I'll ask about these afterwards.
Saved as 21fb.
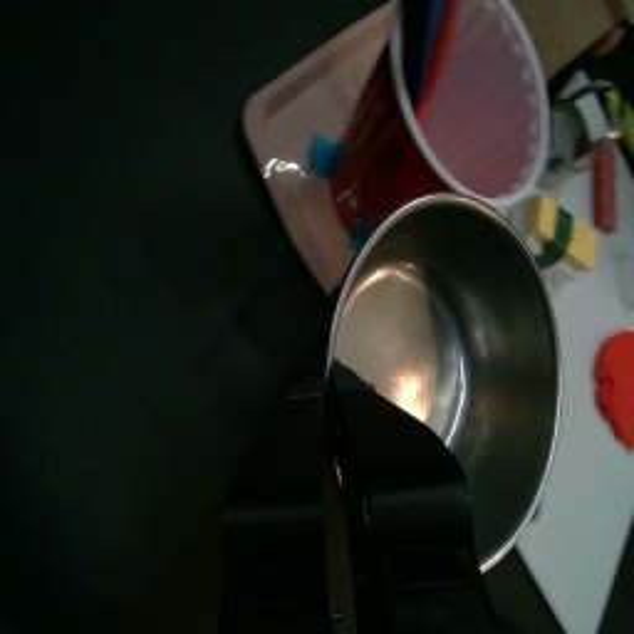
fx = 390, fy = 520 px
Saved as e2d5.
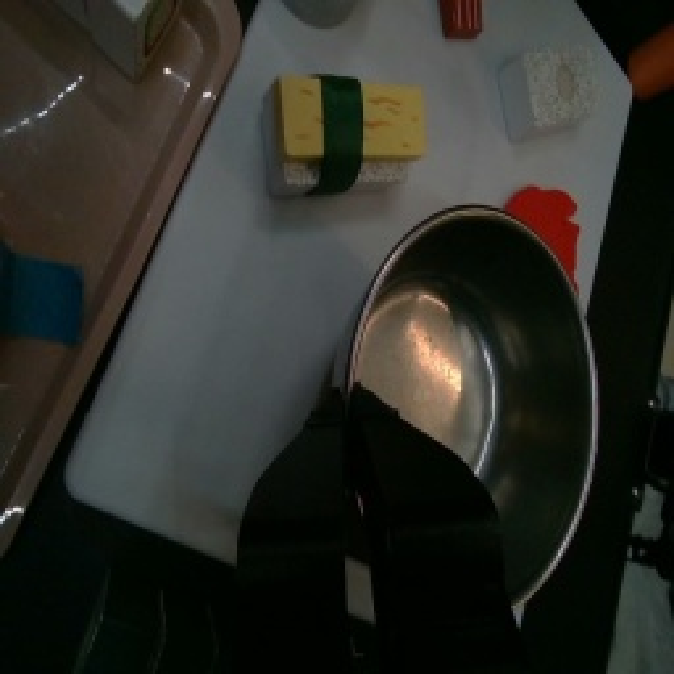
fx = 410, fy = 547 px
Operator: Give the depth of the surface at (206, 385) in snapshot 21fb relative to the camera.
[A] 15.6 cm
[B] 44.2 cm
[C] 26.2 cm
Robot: C
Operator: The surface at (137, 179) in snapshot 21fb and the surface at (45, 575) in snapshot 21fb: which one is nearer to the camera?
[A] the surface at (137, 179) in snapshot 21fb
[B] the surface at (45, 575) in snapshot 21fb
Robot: B
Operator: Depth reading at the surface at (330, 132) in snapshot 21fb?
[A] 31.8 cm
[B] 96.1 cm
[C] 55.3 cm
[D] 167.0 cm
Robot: A
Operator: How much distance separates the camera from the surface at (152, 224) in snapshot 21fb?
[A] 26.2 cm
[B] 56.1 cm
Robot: A
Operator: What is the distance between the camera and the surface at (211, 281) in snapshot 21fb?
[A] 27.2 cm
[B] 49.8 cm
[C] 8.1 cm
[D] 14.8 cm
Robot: A
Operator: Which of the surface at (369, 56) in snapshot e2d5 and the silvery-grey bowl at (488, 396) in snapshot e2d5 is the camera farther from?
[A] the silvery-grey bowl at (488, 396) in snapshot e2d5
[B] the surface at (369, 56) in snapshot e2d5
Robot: B
